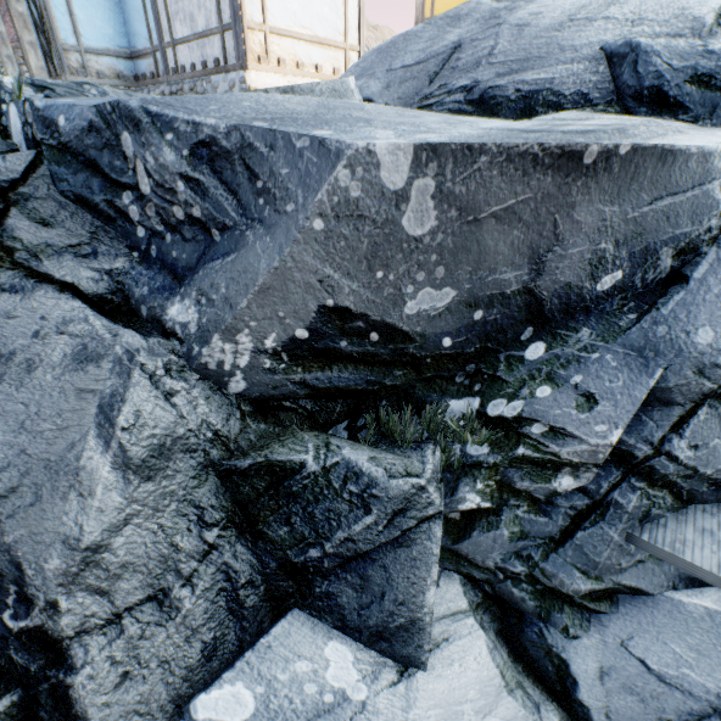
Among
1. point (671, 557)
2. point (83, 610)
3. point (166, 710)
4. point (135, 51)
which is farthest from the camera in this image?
point (135, 51)

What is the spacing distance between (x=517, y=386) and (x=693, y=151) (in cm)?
196

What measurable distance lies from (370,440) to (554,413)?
152 cm

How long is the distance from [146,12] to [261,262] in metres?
9.77

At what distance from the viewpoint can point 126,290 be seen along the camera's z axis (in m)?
2.84

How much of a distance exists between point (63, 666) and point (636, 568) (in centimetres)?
465

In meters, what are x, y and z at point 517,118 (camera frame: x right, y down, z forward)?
(1.57, -2.43, 3.87)

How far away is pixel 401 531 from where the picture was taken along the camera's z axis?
3.06 metres

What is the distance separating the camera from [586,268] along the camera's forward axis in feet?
9.70

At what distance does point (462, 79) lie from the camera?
4183mm

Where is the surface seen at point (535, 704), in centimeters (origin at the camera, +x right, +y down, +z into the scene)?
(159, 313, 360)

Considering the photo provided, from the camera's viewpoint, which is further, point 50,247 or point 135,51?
point 135,51

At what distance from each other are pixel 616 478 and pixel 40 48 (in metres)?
13.9

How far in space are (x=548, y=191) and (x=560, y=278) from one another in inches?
27.9

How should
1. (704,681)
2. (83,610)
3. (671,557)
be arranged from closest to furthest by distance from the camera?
(83,610)
(671,557)
(704,681)

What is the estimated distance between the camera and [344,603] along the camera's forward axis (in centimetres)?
322

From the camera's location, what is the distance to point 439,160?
2313 millimetres

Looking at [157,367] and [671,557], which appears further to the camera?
[671,557]

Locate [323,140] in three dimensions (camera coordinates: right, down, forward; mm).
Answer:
(-215, -1275, 2234)

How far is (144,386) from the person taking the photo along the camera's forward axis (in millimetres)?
2732

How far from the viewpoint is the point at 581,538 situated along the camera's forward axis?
3561 mm

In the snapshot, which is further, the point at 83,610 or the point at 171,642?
the point at 171,642

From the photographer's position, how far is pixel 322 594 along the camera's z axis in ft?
10.5
